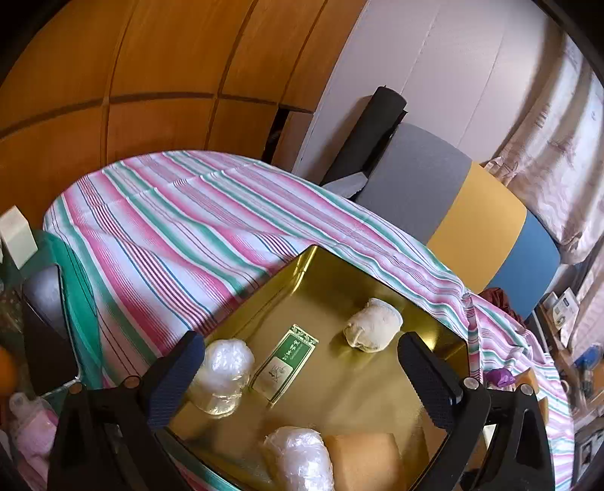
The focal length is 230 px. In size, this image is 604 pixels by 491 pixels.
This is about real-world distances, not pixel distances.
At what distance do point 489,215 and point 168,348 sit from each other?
1139 millimetres

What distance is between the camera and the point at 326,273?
12.51 inches

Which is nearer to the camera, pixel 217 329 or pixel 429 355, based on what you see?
pixel 429 355

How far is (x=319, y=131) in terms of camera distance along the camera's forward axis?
121.0 centimetres

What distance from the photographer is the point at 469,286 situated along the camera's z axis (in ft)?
2.795

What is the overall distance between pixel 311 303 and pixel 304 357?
0.337ft

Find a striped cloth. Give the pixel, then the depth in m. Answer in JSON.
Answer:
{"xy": [170, 227], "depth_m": 0.298}

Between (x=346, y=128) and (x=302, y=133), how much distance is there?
0.258 meters

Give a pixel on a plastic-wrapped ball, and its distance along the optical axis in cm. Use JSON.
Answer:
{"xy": [225, 374], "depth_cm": 15.5}

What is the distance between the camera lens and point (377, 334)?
0.796ft

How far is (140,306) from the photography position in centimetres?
19.7

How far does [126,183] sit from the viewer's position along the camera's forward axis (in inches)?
13.48

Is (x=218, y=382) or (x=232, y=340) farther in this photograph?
(x=232, y=340)

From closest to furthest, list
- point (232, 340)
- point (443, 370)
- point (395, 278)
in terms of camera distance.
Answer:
point (443, 370) < point (232, 340) < point (395, 278)

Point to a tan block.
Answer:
(364, 463)

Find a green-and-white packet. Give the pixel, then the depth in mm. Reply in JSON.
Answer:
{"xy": [285, 363], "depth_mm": 184}

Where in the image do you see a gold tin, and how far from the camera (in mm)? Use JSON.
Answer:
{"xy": [379, 287], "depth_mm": 294}

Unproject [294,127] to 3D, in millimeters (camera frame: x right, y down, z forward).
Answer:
(-30, -725, 1076)

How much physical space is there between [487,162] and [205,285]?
53.03 inches

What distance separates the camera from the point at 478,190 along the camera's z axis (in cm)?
74.7

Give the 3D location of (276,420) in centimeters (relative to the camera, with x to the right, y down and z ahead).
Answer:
(-2.0, 13.8, 17.0)

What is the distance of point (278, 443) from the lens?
0.127 m
